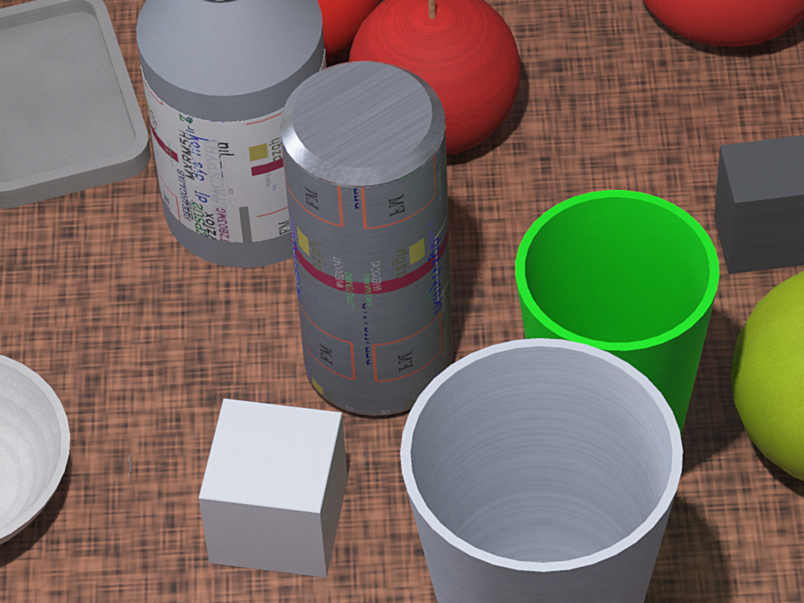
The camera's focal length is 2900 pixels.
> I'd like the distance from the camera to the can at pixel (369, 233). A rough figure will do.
about 935 millimeters
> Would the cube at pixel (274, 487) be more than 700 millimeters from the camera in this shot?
yes
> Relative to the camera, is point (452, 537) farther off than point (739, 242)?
no
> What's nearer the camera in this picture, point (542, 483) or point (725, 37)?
point (542, 483)
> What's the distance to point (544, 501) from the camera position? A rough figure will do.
about 953 millimeters
